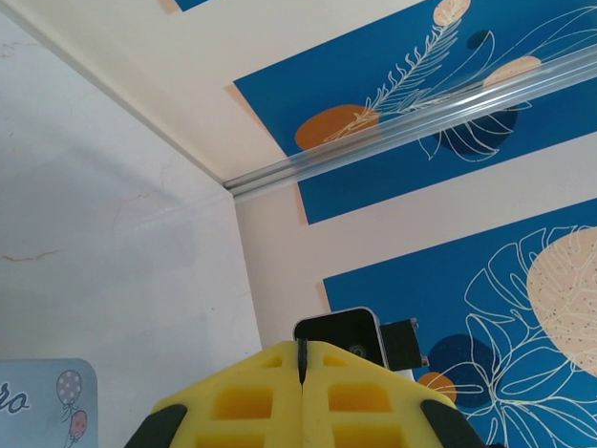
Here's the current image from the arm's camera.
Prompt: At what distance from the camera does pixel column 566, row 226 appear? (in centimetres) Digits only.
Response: 62.1

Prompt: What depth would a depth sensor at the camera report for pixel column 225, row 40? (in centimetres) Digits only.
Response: 46.3

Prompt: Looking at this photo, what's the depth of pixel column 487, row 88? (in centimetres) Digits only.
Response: 69.3

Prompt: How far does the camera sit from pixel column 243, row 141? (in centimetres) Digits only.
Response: 66.7

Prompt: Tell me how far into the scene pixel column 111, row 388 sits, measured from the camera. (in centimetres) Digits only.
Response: 31.7

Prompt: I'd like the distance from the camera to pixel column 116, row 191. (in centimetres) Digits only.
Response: 40.5

